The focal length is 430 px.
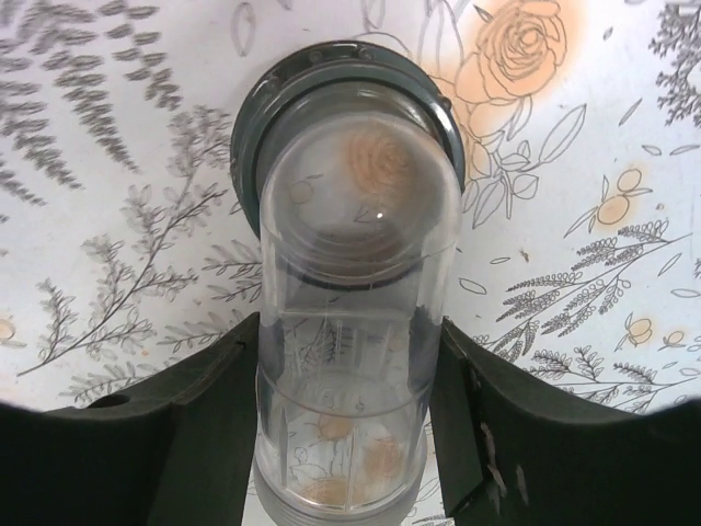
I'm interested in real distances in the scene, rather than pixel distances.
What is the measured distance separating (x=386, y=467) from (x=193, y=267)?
0.286 feet

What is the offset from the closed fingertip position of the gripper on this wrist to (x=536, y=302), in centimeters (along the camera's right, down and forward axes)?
(7.3, -0.6, 1.6)

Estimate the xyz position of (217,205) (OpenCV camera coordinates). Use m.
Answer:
(-0.042, -0.019, 0.134)

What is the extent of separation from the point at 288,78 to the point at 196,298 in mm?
79

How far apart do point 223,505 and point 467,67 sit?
12.9 centimetres

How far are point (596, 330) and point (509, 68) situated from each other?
0.113 m

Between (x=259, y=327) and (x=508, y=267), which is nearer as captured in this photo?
(x=259, y=327)

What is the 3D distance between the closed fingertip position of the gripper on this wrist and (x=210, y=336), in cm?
5.0

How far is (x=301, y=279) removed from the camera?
110 mm

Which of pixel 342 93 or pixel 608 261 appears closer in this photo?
pixel 342 93

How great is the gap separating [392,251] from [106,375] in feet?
0.396

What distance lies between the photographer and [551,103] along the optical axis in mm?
131

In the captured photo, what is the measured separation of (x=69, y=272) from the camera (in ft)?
0.453

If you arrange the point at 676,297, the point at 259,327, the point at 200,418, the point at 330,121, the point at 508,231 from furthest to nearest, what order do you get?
1. the point at 676,297
2. the point at 508,231
3. the point at 259,327
4. the point at 330,121
5. the point at 200,418

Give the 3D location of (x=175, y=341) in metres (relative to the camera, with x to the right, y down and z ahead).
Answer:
(-0.063, 0.027, 0.155)

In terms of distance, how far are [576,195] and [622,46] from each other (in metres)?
0.046

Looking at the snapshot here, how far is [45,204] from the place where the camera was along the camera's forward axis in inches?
5.02

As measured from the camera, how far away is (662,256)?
0.534 ft

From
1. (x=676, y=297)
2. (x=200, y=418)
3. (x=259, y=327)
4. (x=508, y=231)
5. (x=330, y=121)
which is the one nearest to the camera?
(x=200, y=418)

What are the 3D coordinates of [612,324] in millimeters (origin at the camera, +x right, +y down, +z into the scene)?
(108, 23, 176)

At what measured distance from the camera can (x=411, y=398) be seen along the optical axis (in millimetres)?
122

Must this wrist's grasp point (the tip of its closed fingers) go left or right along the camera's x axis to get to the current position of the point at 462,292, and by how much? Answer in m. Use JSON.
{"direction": "right", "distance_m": 0.043}

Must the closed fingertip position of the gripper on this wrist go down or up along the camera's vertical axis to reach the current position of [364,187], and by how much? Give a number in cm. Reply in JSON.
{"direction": "up", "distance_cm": 3.9}

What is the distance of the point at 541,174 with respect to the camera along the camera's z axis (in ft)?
0.464

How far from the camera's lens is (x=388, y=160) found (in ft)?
0.356

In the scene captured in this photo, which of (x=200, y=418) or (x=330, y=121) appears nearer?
(x=200, y=418)

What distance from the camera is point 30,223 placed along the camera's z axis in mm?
129
